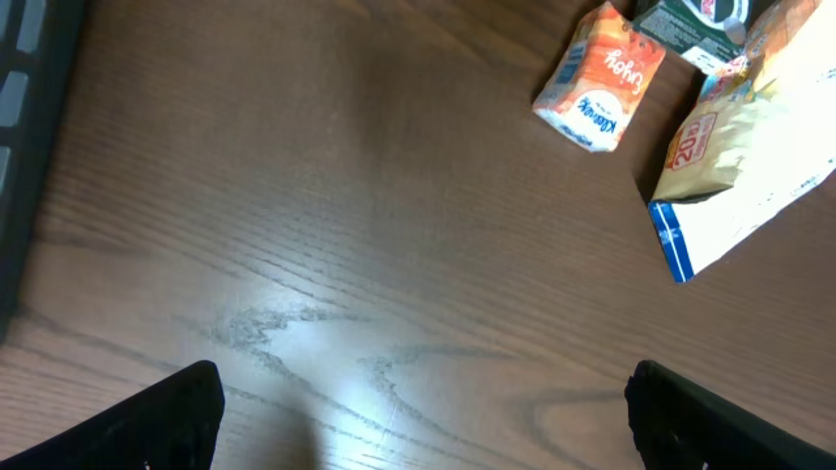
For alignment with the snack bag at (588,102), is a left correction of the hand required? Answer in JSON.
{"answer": false}
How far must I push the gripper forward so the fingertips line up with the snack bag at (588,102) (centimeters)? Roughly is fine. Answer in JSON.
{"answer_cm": 19}
